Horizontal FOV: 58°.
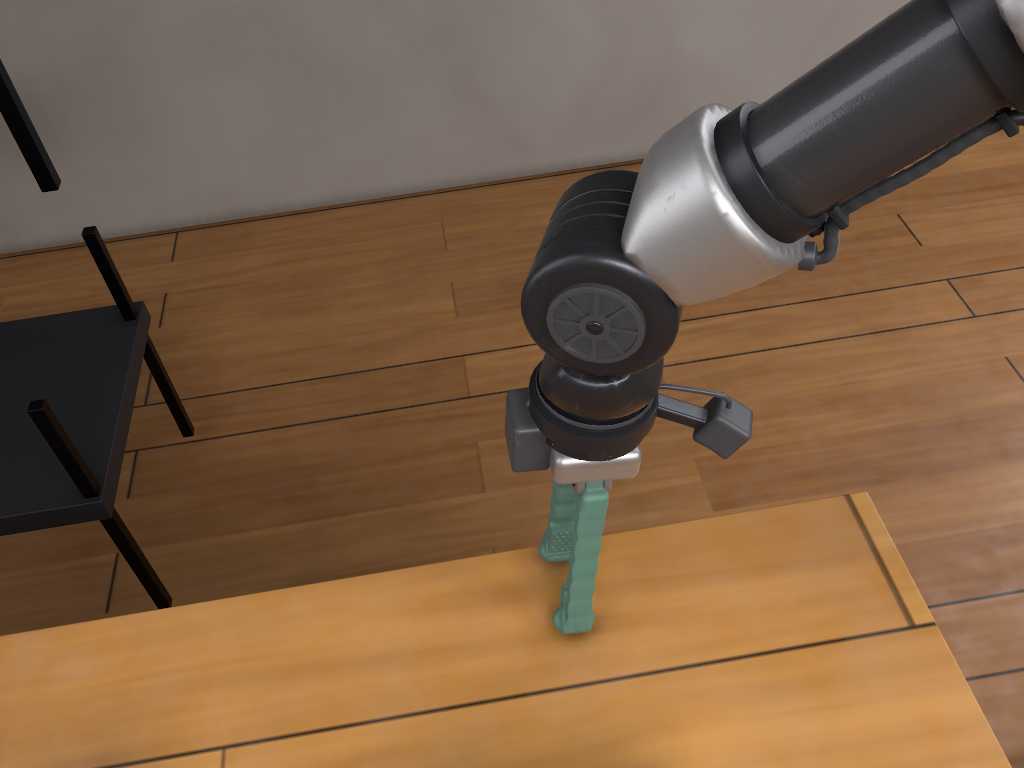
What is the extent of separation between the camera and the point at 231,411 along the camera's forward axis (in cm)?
215.8

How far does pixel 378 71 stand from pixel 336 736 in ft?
7.080

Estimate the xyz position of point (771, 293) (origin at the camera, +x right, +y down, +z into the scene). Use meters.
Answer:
(0.640, -0.223, 2.296)

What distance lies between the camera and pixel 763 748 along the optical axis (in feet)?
1.813

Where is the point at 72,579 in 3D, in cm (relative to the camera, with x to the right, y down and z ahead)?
(-88.0, 39.1, 186.3)

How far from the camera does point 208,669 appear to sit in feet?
2.026

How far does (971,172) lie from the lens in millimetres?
2581

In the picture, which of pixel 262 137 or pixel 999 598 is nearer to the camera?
pixel 999 598

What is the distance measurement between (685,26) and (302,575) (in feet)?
5.657

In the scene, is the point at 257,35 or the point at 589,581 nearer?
the point at 589,581

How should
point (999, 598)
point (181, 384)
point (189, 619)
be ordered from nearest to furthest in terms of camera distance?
point (189, 619), point (999, 598), point (181, 384)

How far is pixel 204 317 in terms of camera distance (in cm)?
240.4

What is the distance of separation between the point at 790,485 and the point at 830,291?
0.627 m

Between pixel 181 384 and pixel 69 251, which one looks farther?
pixel 69 251

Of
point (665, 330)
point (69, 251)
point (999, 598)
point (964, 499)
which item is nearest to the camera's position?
point (665, 330)

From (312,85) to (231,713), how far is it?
7.014ft

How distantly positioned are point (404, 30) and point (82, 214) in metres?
1.055

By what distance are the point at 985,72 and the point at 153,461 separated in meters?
2.022

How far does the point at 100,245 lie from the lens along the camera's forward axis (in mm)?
1458

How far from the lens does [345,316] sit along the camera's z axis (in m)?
2.363

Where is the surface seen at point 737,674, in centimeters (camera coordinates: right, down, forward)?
(14.2, 18.3, 58.6)

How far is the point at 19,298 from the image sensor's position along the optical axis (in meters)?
2.523

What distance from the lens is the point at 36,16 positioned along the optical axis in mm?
2233
